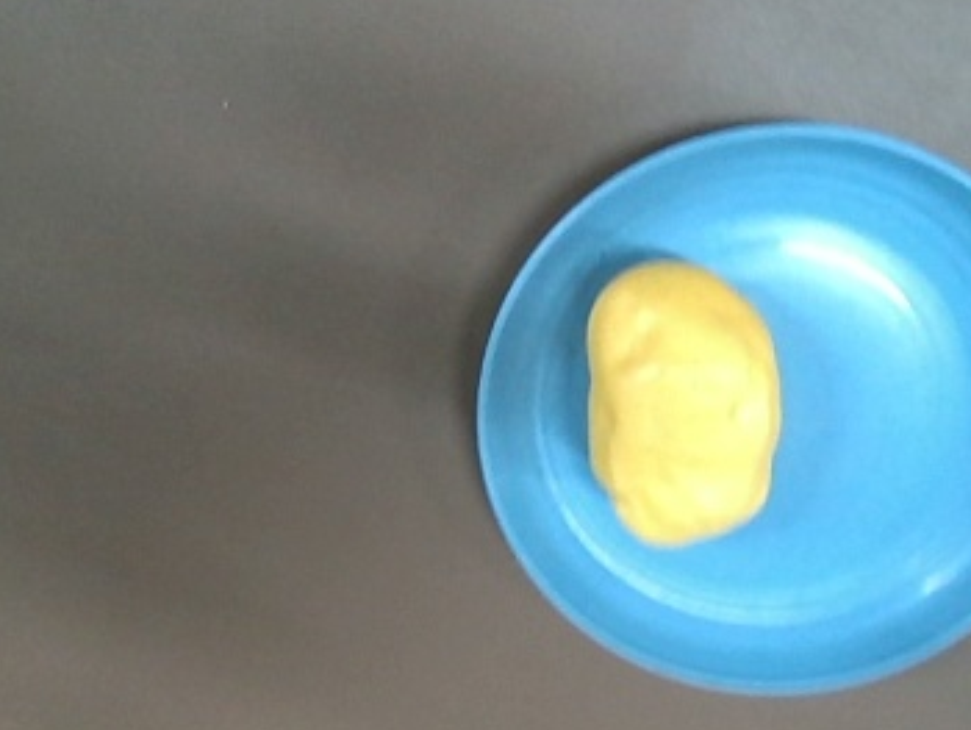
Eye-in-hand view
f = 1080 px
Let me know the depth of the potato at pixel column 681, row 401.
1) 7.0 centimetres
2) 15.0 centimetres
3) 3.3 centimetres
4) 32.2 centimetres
4
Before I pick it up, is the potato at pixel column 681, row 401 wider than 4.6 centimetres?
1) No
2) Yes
2
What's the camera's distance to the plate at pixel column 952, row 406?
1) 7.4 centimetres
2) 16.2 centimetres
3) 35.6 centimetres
3
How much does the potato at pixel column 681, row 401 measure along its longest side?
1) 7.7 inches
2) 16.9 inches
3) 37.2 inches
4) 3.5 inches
4
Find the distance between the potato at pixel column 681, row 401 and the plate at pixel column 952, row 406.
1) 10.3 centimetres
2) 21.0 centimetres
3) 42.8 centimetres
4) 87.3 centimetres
1
